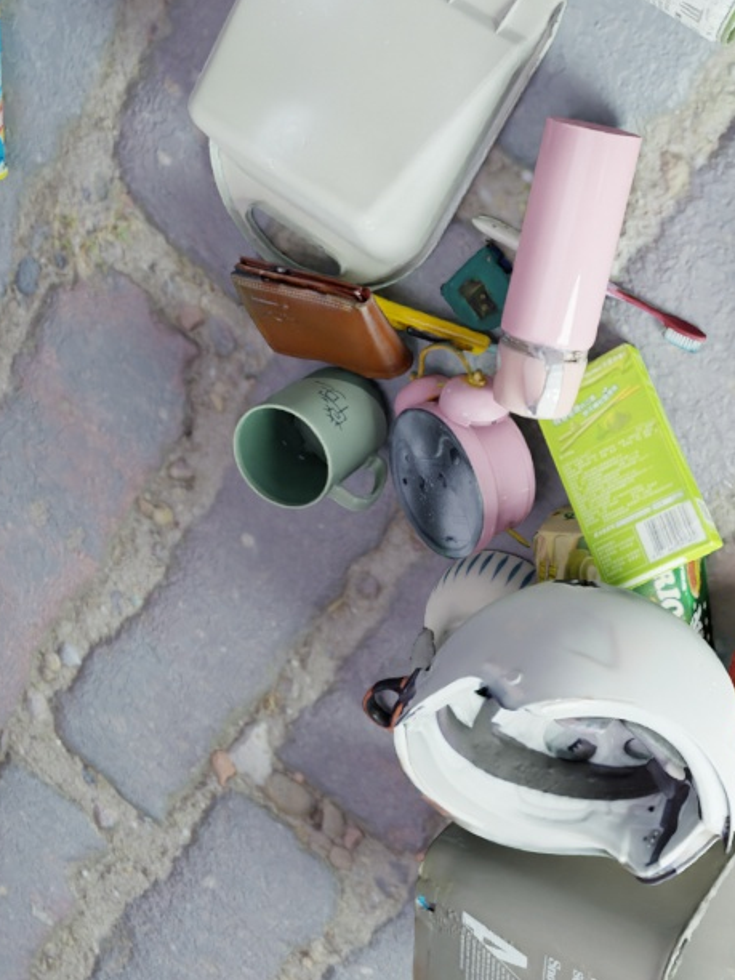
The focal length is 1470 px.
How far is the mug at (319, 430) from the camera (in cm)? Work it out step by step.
Opposite edges: (232, 438), (386, 438)
True size across the view ≈ 11.8 cm
Size in pixels = 386 − 232 = 154 px
Depth = focal length × true size / size in pixels = 1470 × 11.8 / 154 = 112.6 cm
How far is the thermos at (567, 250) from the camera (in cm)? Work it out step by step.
Opposite edges: (596, 124), (527, 417)
True size across the view ≈ 20.2 cm
Size in pixels = √((596 − 527)² + (417 − 124)²) = 301 px
Depth = focal length × true size / size in pixels = 1470 × 20.2 / 301 = 98.7 cm
